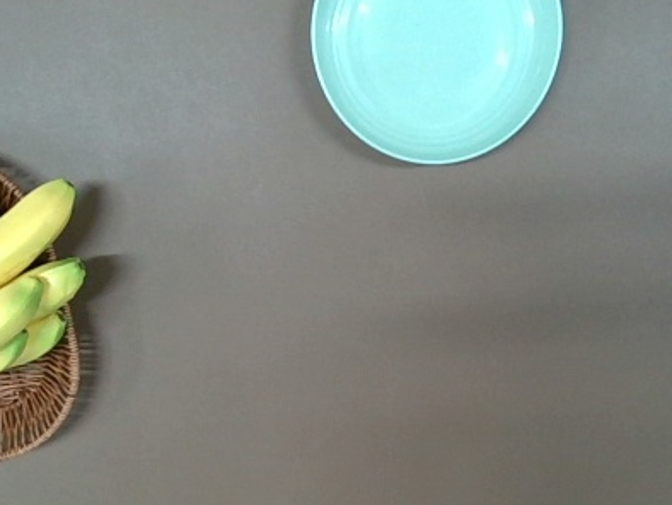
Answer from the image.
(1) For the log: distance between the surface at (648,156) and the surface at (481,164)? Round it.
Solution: 0.15 m
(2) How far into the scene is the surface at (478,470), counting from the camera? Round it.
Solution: 0.62 m
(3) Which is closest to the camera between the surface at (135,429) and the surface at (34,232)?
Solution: The surface at (34,232)
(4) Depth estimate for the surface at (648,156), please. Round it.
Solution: 0.58 m
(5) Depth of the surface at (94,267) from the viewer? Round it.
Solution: 0.59 m
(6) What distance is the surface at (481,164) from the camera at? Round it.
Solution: 0.58 m
